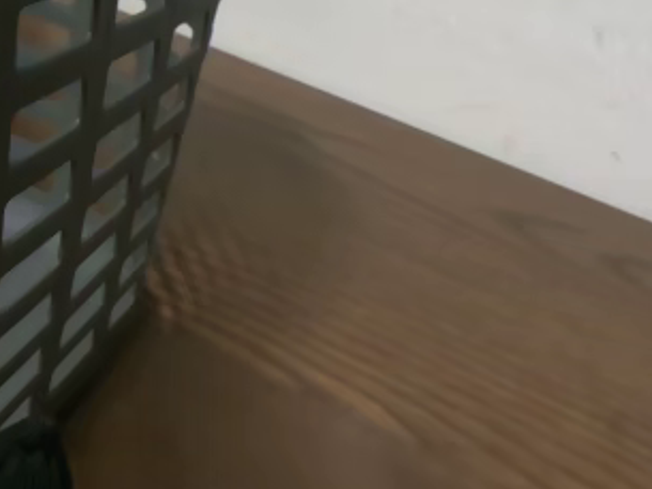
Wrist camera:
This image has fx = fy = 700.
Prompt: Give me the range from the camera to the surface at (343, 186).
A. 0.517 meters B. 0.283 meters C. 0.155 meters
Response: A.

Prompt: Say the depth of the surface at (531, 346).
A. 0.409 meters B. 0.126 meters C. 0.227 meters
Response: A.

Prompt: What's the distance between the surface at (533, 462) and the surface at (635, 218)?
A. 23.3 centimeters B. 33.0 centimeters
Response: B.

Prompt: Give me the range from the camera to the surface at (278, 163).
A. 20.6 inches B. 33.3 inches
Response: A.

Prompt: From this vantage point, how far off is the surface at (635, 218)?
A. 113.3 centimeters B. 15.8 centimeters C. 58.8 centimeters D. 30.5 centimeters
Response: C.

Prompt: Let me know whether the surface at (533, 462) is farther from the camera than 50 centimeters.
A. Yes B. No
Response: B.

